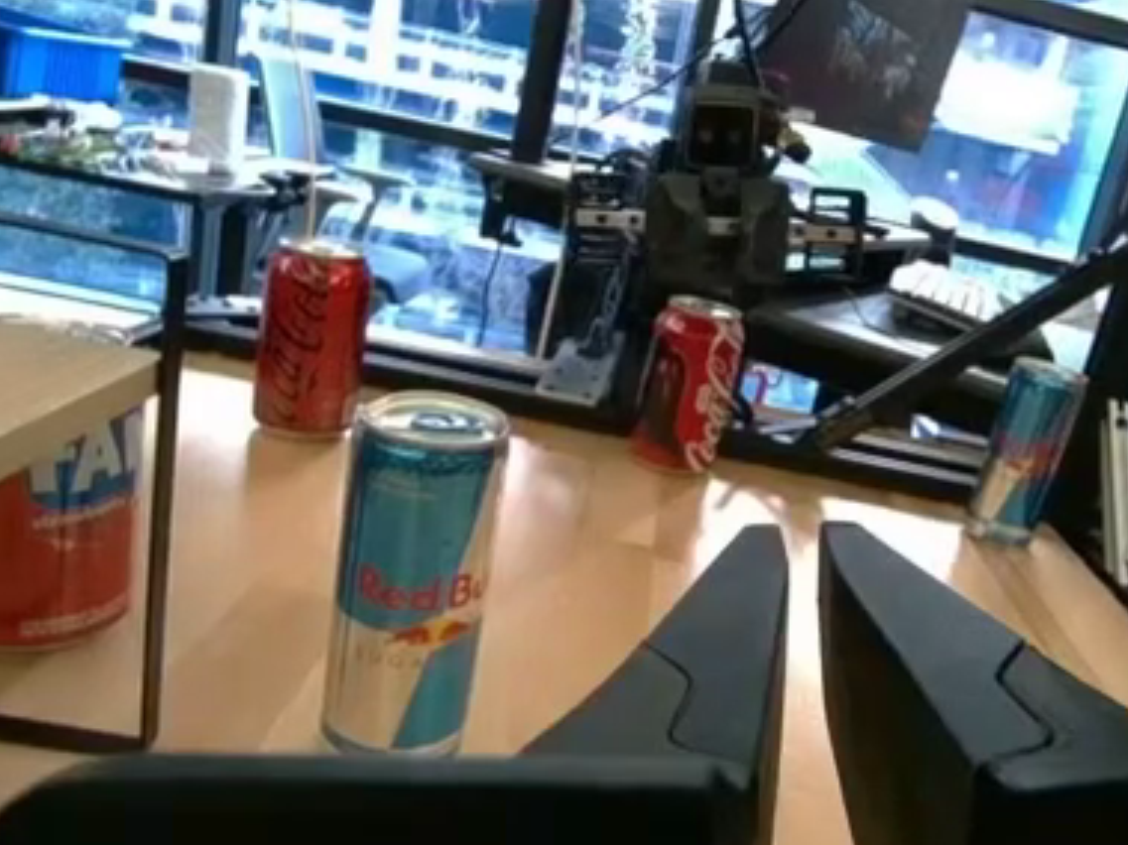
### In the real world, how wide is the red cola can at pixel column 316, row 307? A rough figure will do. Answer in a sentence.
The real-world width of the red cola can at pixel column 316, row 307 is close to 0.07 m.

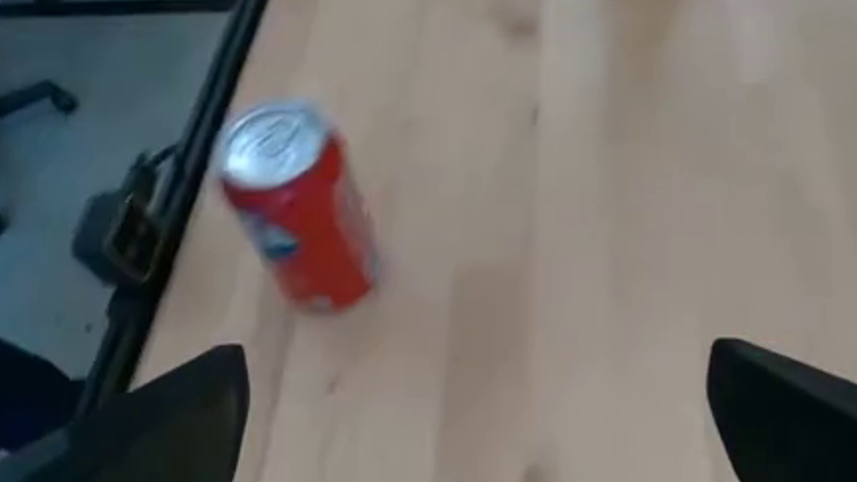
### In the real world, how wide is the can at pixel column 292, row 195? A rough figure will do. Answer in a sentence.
The real-world width of the can at pixel column 292, row 195 is close to 0.06 m.

